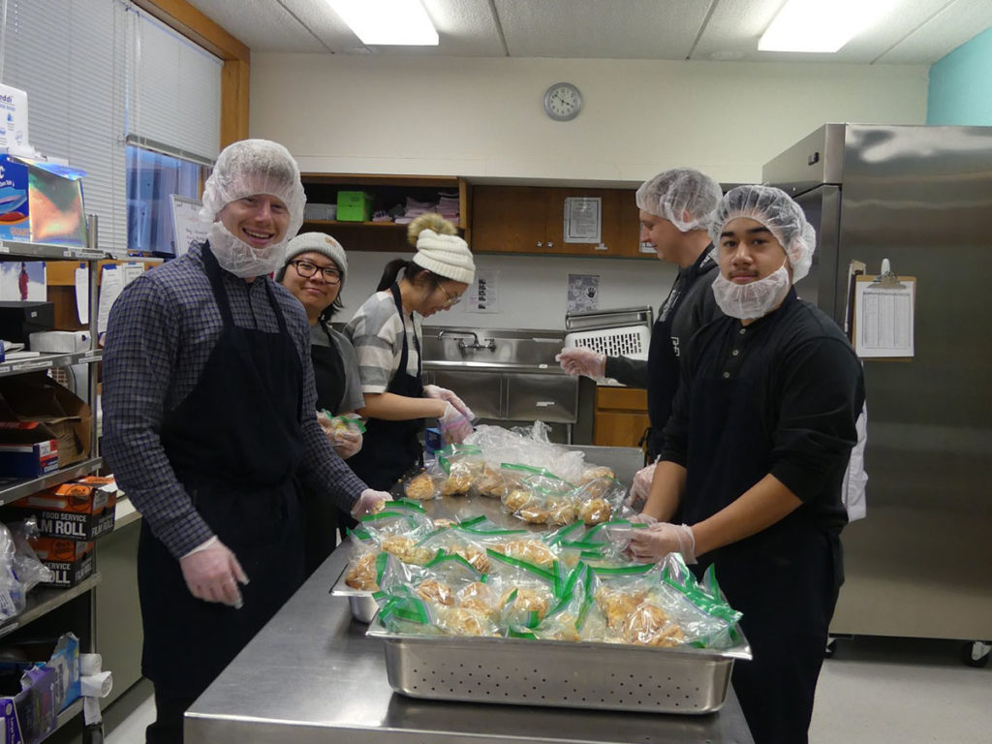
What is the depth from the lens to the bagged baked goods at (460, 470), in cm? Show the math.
Edge pixels: (461, 443), (461, 495)
Physical size across the view ≈ 13.9 cm
Apparent size = 495 − 443 = 52 px
Focal length ≈ 800 px
Distance = focal length × physical size / apparent size = 800 × 13.9 / 52 = 213.8 cm
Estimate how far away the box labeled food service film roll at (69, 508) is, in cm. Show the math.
Edge pixels: (8, 510), (113, 478)
Physical size across the view ≈ 28.7 cm
Apparent size = √((113 − 8)² + (510 − 478)²) = 110 px
Distance = focal length × physical size / apparent size = 800 × 28.7 / 110 = 208.7 cm
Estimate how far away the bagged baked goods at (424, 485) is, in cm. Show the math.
Edge pixels: (404, 487), (439, 487)
Physical size across the view ≈ 9.0 cm
Apparent size = 439 − 404 = 35 px
Distance = focal length × physical size / apparent size = 800 × 9.0 / 35 = 205.7 cm
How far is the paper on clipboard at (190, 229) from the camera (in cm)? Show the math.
Edge pixels: (176, 194), (180, 255)
Physical size across the view ≈ 32.2 cm
Apparent size = √((180 − 176)² + (255 − 194)²) = 61 px
Distance = focal length × physical size / apparent size = 800 × 32.2 / 61 = 422.3 cm
